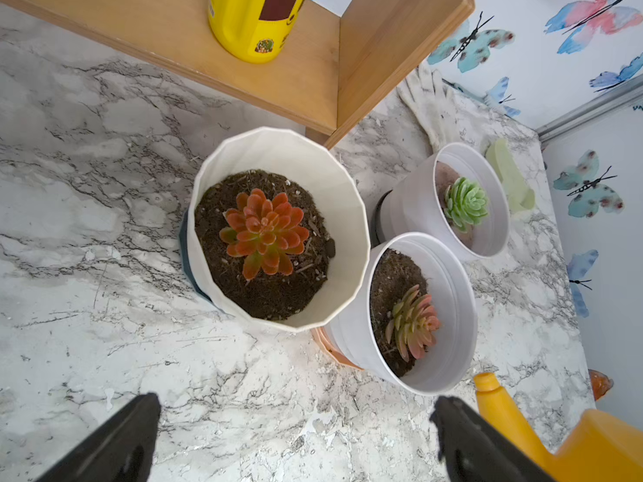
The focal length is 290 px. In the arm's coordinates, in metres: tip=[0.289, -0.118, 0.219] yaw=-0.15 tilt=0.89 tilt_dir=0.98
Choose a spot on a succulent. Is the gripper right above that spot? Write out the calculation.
Succulent: pixel (264, 234)
Where the gripper would land: (192, 367)
Offset right in the image ≈ 0.024 m
Offset up in the image ≈ 0.090 m
Image right, in the arm's axes = (cos(yaw), sin(yaw)) = (cos(-0.15), sin(-0.15)) = (0.989, -0.149)
Image up, in the arm's axes = (-sin(yaw), cos(yaw)) = (0.149, 0.989)
Move = offset right · image right + offset up · image up = 0.024 · (0.989, -0.149) + 0.090 · (0.149, 0.989) = (0.037, 0.085) m
Target = tip + move = (0.289, -0.118) + (0.037, 0.085) = (0.326, -0.033) m
Length of the move = √(0.037² + 0.085²) = 0.093 m
Lined up (within 0.02 m)? 0.093 ≥ 0.02, so no
